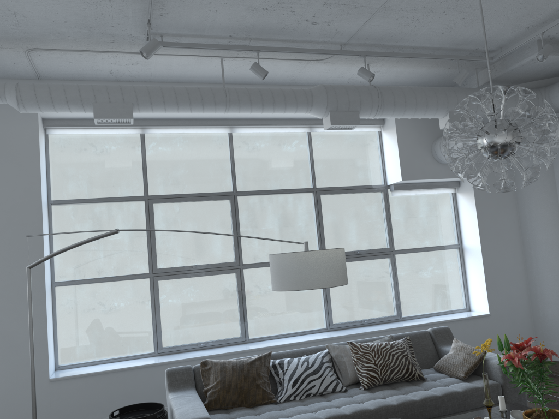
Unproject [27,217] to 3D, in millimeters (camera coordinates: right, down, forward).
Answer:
(-2194, 74, 4208)

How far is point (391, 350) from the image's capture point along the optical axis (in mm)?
3778

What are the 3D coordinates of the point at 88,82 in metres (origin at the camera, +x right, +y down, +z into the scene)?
(-1.78, -1.18, 4.49)

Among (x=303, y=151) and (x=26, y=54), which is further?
(x=303, y=151)

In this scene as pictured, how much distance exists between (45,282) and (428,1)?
3.86 m

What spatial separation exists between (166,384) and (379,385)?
160 centimetres

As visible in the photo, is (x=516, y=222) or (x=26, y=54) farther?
(x=516, y=222)

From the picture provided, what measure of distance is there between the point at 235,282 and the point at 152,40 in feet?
59.8

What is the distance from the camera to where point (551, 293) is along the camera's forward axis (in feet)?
18.1

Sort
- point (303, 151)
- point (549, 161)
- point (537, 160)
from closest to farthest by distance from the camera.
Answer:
point (549, 161)
point (537, 160)
point (303, 151)

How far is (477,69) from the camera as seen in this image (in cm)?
511

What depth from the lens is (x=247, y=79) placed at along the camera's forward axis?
483 centimetres

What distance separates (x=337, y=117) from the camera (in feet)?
14.6

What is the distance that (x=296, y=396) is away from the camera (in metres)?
3.53

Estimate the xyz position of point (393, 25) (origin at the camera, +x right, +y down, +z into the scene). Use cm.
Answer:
(92, -149, 393)

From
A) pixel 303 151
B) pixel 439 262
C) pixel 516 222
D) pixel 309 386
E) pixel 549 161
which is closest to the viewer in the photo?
pixel 549 161

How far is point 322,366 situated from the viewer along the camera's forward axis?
3717mm

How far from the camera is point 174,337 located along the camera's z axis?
712 inches

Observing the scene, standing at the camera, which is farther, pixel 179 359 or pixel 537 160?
pixel 179 359

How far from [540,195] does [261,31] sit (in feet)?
12.6

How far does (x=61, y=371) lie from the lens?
4381 millimetres

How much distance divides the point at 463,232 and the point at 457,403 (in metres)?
2.85

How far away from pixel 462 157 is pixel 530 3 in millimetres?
2132
